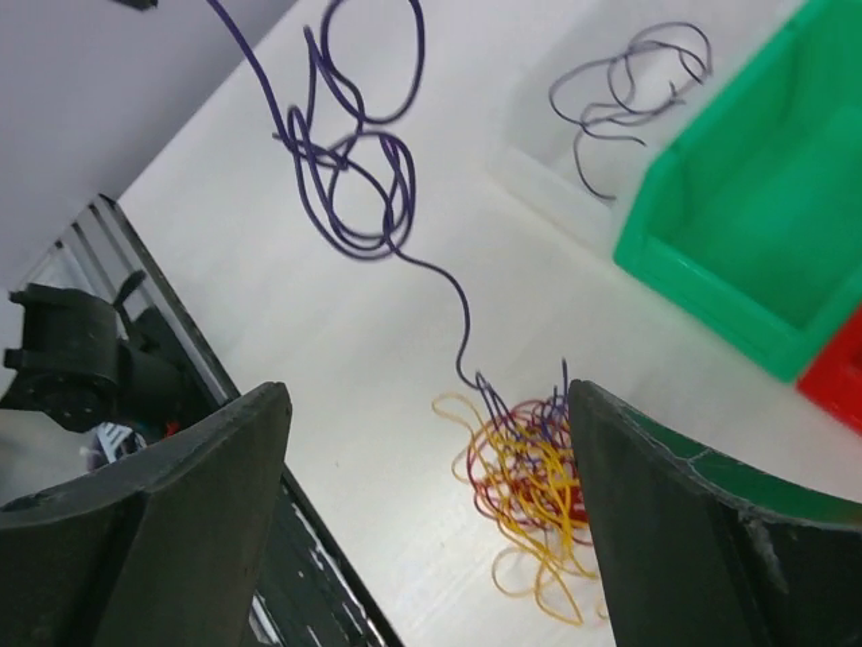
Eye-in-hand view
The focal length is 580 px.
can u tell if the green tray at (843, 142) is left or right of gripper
Easy: right.

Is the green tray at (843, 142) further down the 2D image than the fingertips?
No.

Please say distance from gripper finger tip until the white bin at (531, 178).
roughly 0.278 m

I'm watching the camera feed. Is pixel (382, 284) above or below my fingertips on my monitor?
Pixel (382, 284) appears above the fingertips in the frame.

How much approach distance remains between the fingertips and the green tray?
0.226 m or so.

